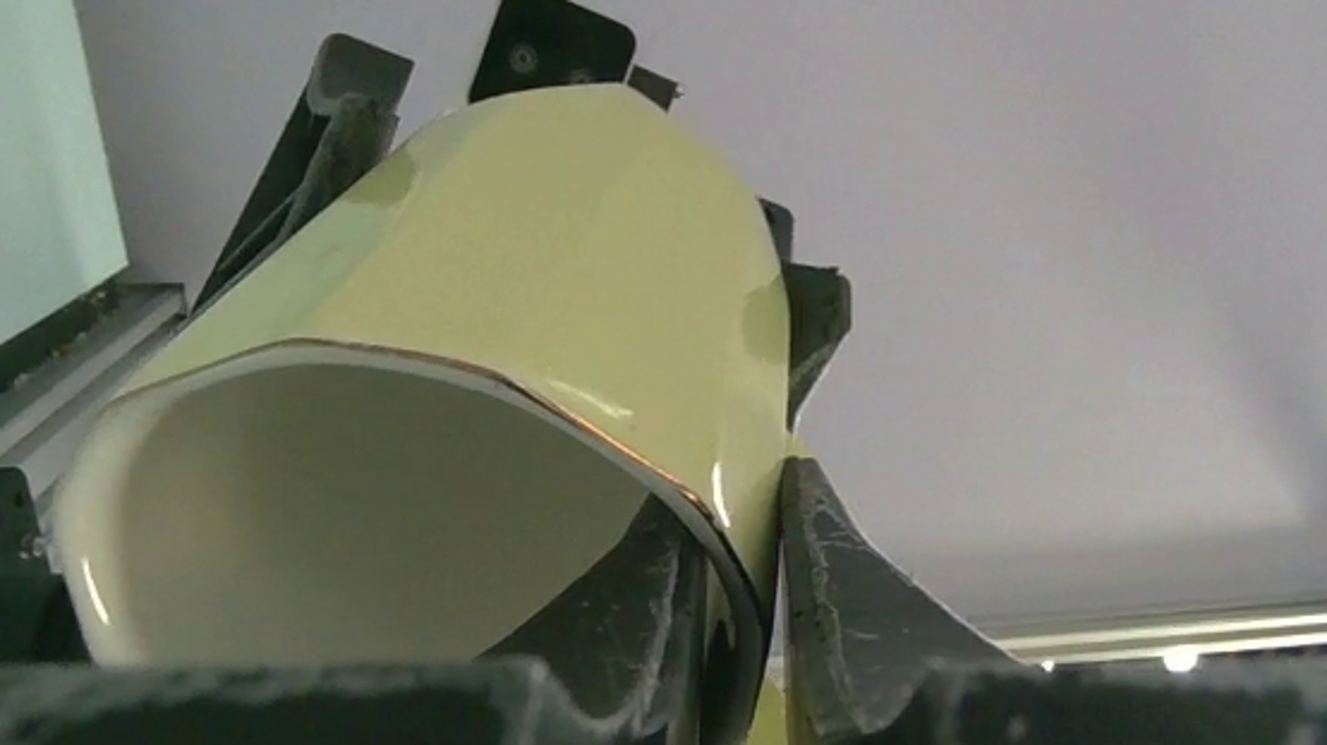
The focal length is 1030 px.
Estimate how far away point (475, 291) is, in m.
0.119
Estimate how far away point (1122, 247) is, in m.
0.716
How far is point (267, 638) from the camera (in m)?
0.146
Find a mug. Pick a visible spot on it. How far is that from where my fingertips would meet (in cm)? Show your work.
Where the fingertips would meet: pixel (756, 484), depth ≈ 14.9 cm
Mug: pixel (489, 367), depth ≈ 10.8 cm
Ahead = object depth − fingertip depth = 10.8 − 14.9 = -4.1 cm
Right of the fingertips ≈ -2.7 cm
Down from the fingertips ≈ -1.7 cm
Straight-line distance = √(ahead² + right² + down²) = √((-4.1)² + (-2.7)² + (-1.7)²) = 5.2 cm
